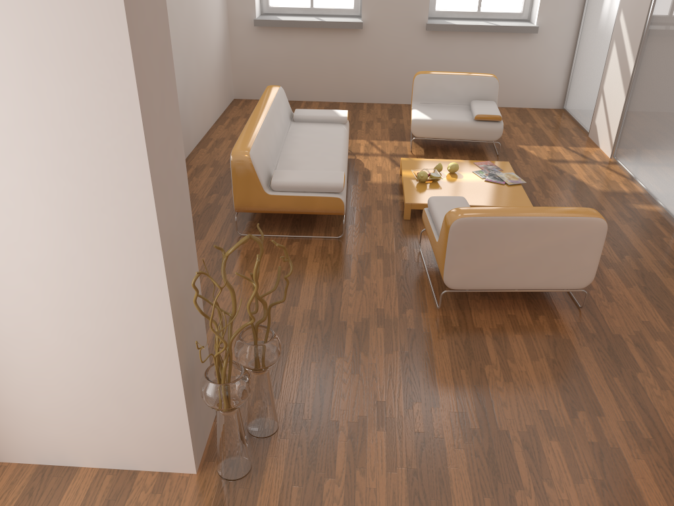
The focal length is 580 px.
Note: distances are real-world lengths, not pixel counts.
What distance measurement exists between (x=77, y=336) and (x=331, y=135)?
3.58 meters

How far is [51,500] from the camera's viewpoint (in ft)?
7.84

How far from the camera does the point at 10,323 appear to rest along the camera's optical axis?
2161 mm

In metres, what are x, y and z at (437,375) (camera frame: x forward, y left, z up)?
(3.08, -0.53, -0.65)

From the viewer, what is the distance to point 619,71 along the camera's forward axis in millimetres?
5836

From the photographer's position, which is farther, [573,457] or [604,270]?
[604,270]

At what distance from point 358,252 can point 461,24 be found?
4.16m

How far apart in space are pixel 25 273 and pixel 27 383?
532 mm

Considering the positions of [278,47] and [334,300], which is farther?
[278,47]

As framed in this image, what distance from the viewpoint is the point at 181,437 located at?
2.41 m

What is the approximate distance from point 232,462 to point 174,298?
0.79 m

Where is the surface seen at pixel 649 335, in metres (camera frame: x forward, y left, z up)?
(3.40, -1.82, -0.48)

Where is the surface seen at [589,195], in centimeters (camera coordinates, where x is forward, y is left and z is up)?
(515, -223, 51)

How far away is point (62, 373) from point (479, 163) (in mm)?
4092

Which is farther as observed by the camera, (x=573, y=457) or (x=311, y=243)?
(x=311, y=243)

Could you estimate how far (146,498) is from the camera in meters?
2.40

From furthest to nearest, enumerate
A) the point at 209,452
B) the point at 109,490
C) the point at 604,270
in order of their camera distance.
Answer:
the point at 604,270 > the point at 209,452 > the point at 109,490

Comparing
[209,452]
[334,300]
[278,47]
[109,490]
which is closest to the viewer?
[109,490]

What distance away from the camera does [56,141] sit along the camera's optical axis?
1.79m

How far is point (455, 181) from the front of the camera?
4.98 m

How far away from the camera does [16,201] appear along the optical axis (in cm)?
191

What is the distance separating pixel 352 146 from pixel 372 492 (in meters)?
4.28

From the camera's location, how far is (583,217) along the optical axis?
3272 millimetres
